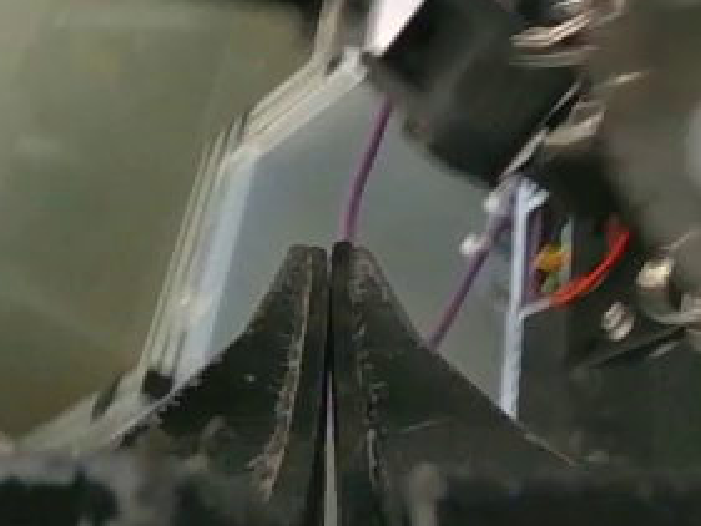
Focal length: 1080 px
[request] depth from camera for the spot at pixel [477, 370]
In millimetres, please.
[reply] approximately 576 millimeters
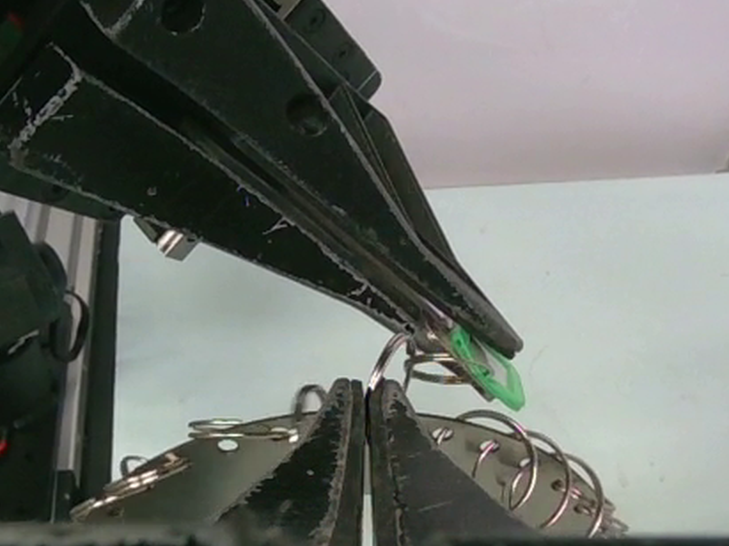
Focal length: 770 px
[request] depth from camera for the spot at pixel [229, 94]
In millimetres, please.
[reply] approximately 141 millimeters
